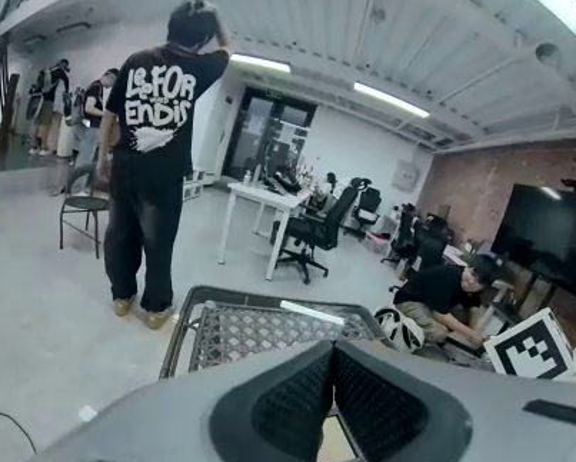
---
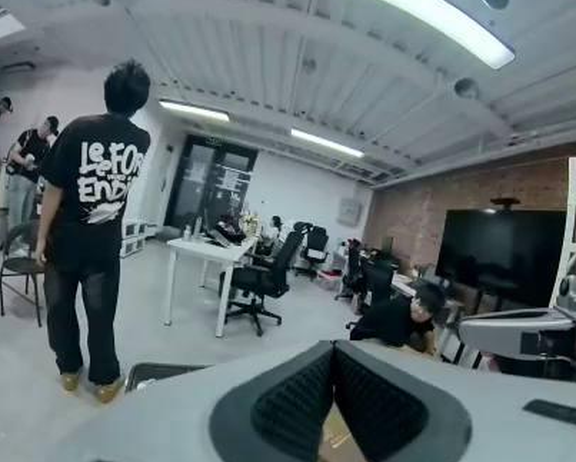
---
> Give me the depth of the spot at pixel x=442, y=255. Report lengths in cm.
180
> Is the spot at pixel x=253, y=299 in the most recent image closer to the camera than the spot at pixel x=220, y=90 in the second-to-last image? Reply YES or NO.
YES
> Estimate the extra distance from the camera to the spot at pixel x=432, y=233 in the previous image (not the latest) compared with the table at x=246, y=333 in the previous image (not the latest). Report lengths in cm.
136
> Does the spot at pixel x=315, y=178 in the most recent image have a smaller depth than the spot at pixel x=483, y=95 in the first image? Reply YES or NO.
NO
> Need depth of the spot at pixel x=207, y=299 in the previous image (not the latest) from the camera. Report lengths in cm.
60
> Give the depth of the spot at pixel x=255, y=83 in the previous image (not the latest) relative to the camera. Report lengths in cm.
437
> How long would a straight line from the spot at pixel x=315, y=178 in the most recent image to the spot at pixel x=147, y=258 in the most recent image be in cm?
377
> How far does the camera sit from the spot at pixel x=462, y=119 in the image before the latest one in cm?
262
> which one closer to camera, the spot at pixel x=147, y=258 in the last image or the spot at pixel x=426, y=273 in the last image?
spot at pixel x=426, y=273 in the last image
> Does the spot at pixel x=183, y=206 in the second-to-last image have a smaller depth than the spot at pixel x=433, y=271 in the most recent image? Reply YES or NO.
NO
